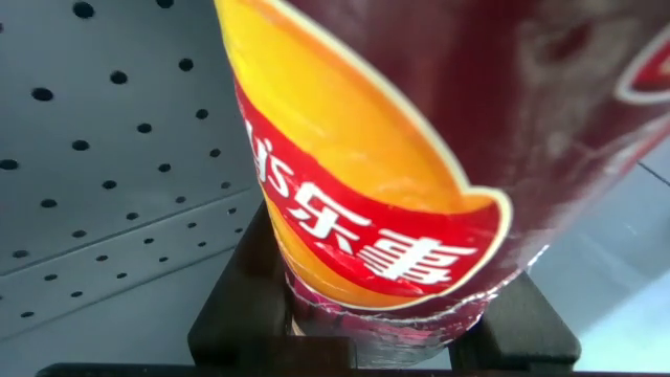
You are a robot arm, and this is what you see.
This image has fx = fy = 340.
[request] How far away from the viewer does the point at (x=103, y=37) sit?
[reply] 11.3 cm.
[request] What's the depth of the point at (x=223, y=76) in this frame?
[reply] 14.3 cm.
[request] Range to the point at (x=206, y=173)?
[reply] 17.7 cm.
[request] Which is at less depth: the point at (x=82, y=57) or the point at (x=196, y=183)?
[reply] The point at (x=82, y=57).
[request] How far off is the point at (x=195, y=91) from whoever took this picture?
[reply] 14.2 cm.
